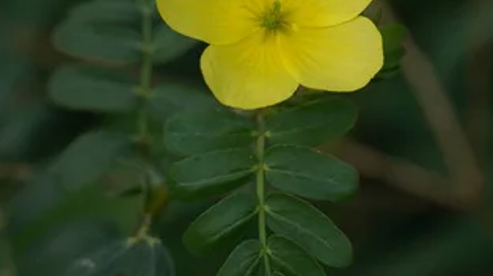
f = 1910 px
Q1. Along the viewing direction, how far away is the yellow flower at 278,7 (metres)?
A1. about 0.210 metres

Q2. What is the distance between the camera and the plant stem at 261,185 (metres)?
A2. about 0.205 metres

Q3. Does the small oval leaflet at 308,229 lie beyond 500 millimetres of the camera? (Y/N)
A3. N

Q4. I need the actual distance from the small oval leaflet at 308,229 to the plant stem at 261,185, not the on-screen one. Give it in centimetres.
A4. about 0.7 centimetres

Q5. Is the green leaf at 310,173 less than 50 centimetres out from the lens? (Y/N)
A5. Y

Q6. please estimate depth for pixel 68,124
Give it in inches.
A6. about 14.4 inches

